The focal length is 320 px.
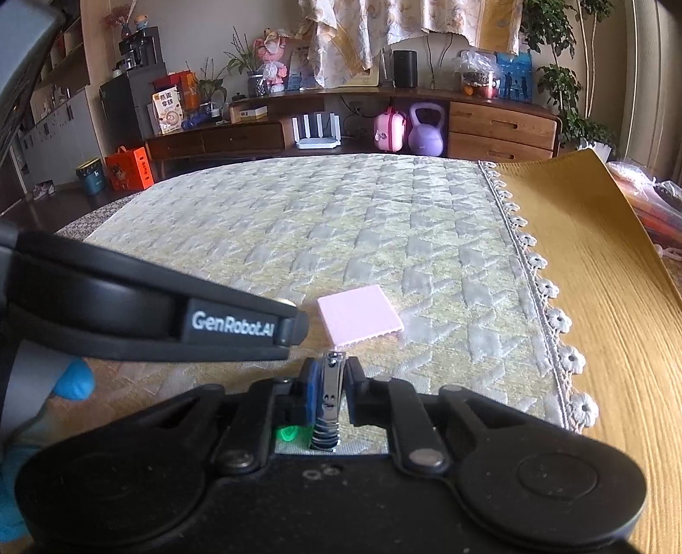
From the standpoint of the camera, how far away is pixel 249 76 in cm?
156.6

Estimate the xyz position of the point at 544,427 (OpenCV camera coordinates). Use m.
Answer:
(0.048, 0.035, 0.059)

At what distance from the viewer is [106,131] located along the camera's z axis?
6.710 ft

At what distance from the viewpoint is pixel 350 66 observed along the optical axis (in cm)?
145.0

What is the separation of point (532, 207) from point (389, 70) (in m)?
1.524

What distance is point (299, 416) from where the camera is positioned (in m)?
0.093

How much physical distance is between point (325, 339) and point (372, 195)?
0.206m

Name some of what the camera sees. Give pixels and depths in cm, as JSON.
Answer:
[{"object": "metal nail clipper", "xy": [329, 397], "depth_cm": 11.4}, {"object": "yellow mat", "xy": [608, 297], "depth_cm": 19.7}]

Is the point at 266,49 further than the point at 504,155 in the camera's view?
Yes

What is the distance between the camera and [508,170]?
40.5 cm

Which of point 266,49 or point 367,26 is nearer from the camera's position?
point 367,26

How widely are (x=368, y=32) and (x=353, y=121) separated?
0.554 m

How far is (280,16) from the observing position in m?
1.408

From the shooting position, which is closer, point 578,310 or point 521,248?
point 578,310

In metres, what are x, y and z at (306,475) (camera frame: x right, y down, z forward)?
(-0.006, 0.036, 0.051)

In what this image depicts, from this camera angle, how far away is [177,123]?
6.198ft

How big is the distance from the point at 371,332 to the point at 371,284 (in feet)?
0.182

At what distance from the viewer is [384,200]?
0.334 meters
